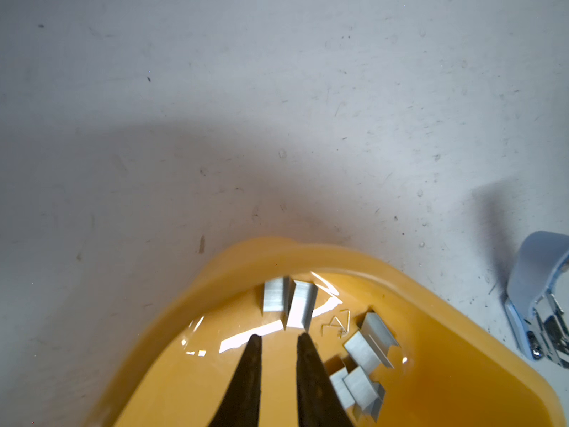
the staples at (302, 309) range from camera ... 12.7 centimeters
camera range to the surface at (445, 136) ... 13.9 centimeters
the surface at (323, 377) distance from viewpoint ... 7.2 centimeters
measured depth of the surface at (291, 278) ... 12.3 centimeters
distance from camera to the surface at (195, 357) ... 11.7 centimeters
camera range to the surface at (314, 41) ... 11.4 centimeters
camera range to the surface at (89, 309) ... 10.5 centimeters
